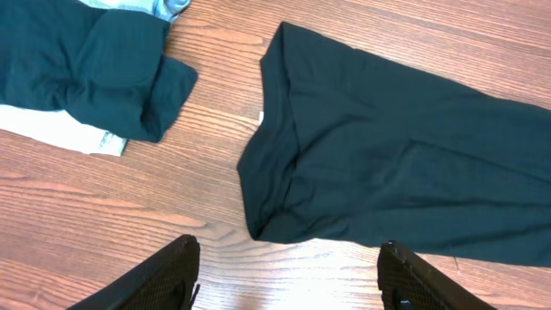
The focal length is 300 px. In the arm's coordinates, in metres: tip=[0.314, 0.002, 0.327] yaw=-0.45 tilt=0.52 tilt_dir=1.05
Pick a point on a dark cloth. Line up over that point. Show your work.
Dark cloth: at (85, 65)
Going straight down, the gripper lands at: (279, 185)
Error right in the image: about -0.255 m
Error up in the image: about 0.155 m
Image right, in the arm's axes = (cos(yaw), sin(yaw)) = (cos(-0.45), sin(-0.45)) = (0.900, -0.435)
Image up, in the arm's axes = (-sin(yaw), cos(yaw)) = (0.435, 0.900)
Move = error right * image right + error up * image up = -0.255 * (0.900, -0.435) + 0.155 * (0.435, 0.900) = (-0.162, 0.250) m
New position = tip + move = (0.314, 0.002) + (-0.162, 0.250) = (0.152, 0.252) m
Length of the move = sqrt((-0.162)^2 + 0.250^2) = 0.298 m
Lined up before moving (within 0.02 m)? 0.298 >= 0.02, so no
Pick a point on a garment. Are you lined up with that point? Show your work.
Garment: at (391, 156)
Going straight down, the gripper lands at: (279, 185)
Error right in the image: about 0.165 m
Error up in the image: about 0.045 m
Image right, in the arm's axes = (cos(yaw), sin(yaw)) = (cos(-0.45), sin(-0.45)) = (0.900, -0.435)
Image up, in the arm's axes = (-sin(yaw), cos(yaw)) = (0.435, 0.900)
Move = error right * image right + error up * image up = 0.165 * (0.900, -0.435) + 0.045 * (0.435, 0.900) = (0.168, -0.031) m
New position = tip + move = (0.314, 0.002) + (0.168, -0.031) = (0.482, -0.029) m
Length of the move = sqrt(0.168^2 + (-0.031)^2) = 0.171 m
Lined up (within 0.02 m)? 0.171 >= 0.02, so no
